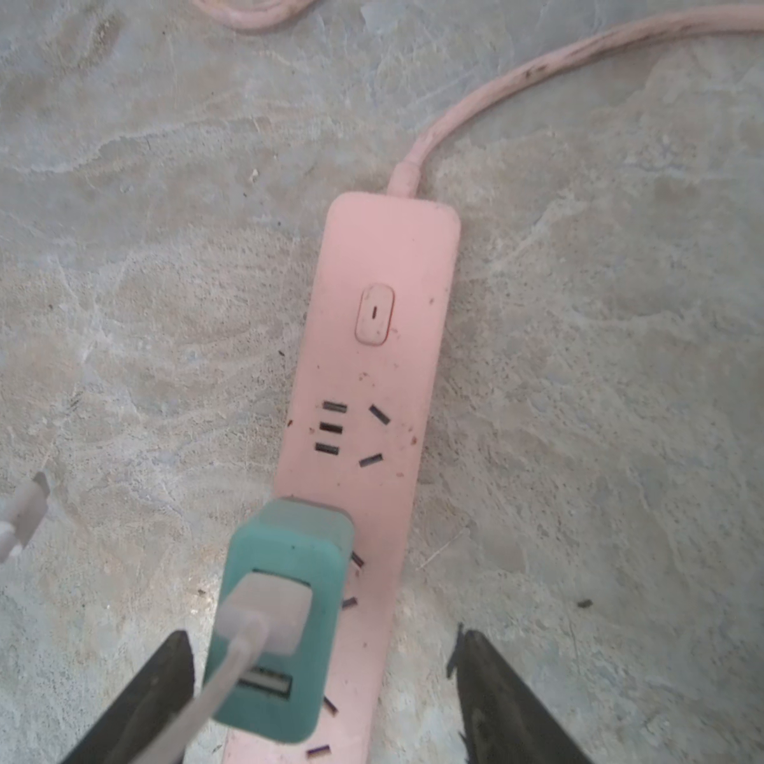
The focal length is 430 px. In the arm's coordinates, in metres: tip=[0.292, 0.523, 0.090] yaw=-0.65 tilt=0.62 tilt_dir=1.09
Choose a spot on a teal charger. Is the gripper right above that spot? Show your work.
Teal charger: pixel (293, 550)
Where the gripper would land: (325, 649)
Error right in the image ≈ -0.007 m
Error up in the image ≈ 0.020 m
Image right, in the arm's axes = (cos(yaw), sin(yaw)) = (cos(-0.65), sin(-0.65)) = (0.796, -0.605)
Image up, in the arm's axes = (-sin(yaw), cos(yaw)) = (0.605, 0.796)
Move = error right × image right + error up × image up = -0.007 × (0.796, -0.605) + 0.020 × (0.605, 0.796) = (0.007, 0.020) m
New position = tip + move = (0.292, 0.523) + (0.007, 0.020) = (0.299, 0.543) m
Length of the move = √(0.007² + 0.020²) = 0.021 m
Lined up (within 0.02 m)? 0.021 ≥ 0.02, so no
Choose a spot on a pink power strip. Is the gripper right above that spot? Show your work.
Pink power strip: pixel (379, 265)
Where the gripper would land: (325, 649)
Error right in the image ≈ 0.013 m
Error up in the image ≈ 0.098 m
Image right, in the arm's axes = (cos(yaw), sin(yaw)) = (cos(-0.65), sin(-0.65)) = (0.796, -0.605)
Image up, in the arm's axes = (-sin(yaw), cos(yaw)) = (0.605, 0.796)
Move = error right × image right + error up × image up = 0.013 × (0.796, -0.605) + 0.098 × (0.605, 0.796) = (0.070, 0.070) m
New position = tip + move = (0.292, 0.523) + (0.070, 0.070) = (0.362, 0.593) m
Length of the move = √(0.070² + 0.070²) = 0.099 m
Lined up (within 0.02 m)? 0.099 ≥ 0.02, so no
